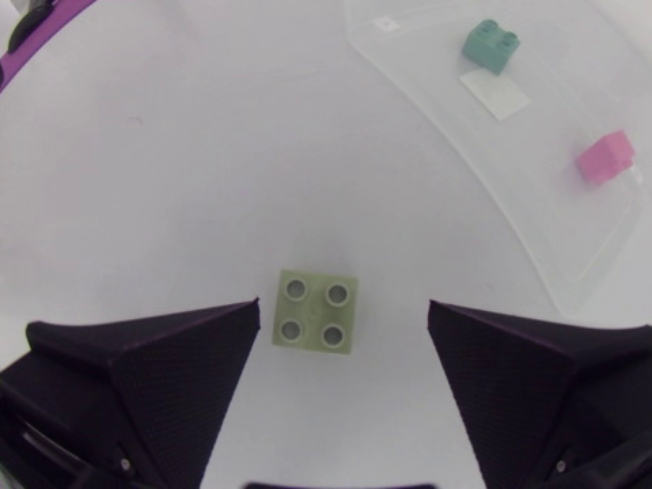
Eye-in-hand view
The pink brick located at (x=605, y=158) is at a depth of 12.1 centimeters.
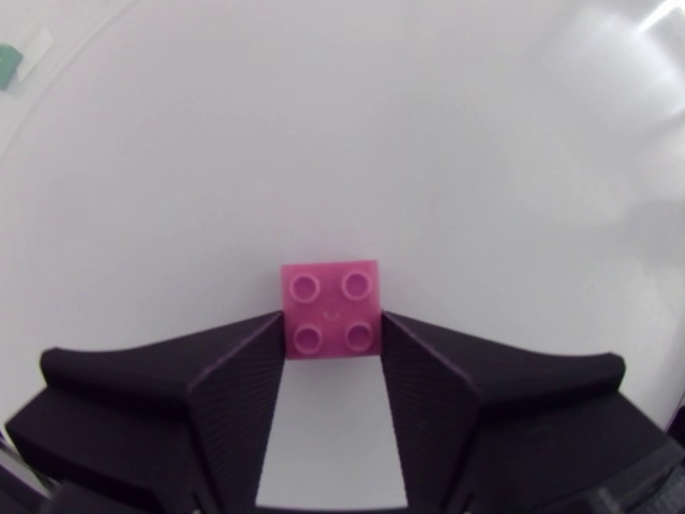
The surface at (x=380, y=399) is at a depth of 12.2 centimeters.
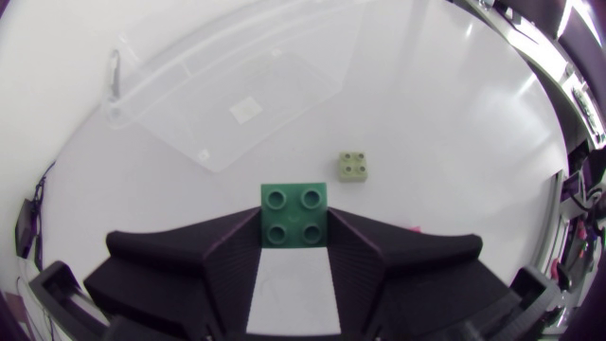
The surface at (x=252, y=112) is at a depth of 30.8 centimeters.
